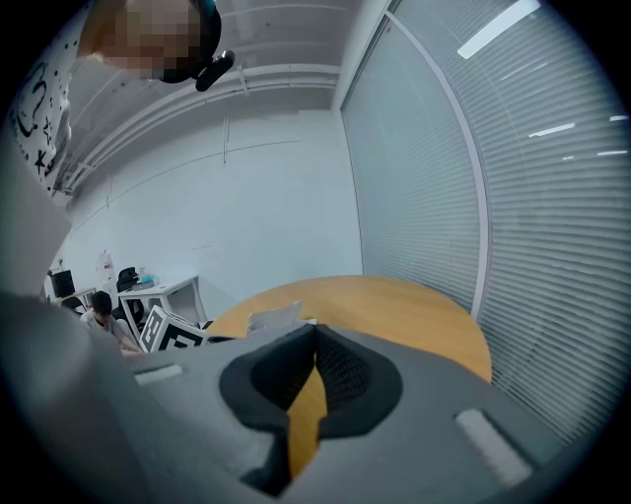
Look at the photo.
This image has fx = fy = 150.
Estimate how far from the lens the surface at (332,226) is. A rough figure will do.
1.6 m
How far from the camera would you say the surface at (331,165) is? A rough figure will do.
1.6 m
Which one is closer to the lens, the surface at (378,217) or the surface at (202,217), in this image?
The surface at (378,217)
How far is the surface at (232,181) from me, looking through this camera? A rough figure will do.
1.4 m
